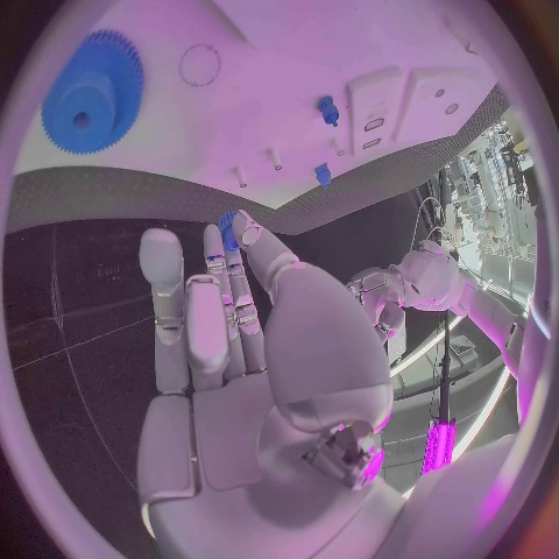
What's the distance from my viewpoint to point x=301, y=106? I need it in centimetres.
10.0 cm
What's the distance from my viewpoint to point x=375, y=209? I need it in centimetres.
60.2 cm
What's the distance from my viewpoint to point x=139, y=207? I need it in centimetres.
13.6 cm
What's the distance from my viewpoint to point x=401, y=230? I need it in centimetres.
57.9 cm
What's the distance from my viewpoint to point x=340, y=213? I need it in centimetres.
54.9 cm
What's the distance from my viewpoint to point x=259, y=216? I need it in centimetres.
32.4 cm
